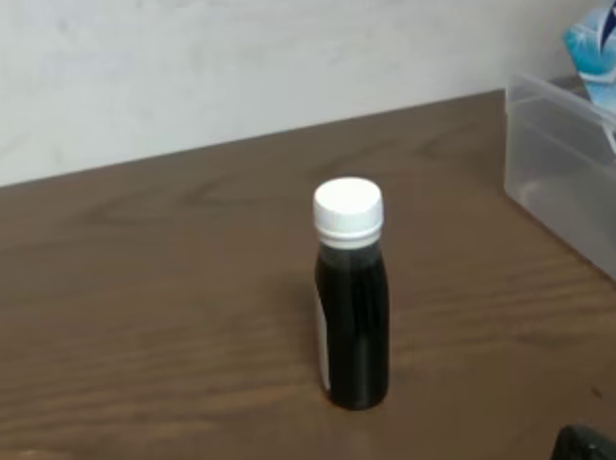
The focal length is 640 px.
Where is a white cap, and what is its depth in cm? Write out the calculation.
Position in the image: (349, 197)
Opposite edges: (348, 177), (348, 248)
Span in pixels = 248 − 177 = 71 px
Physical span ≈ 3.2 cm
Depth = focal length × physical span / span in pixels = 640 × 3.2 / 71 = 28.8 cm
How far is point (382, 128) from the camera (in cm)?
60.5
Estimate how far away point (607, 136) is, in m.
0.350
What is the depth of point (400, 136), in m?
0.588
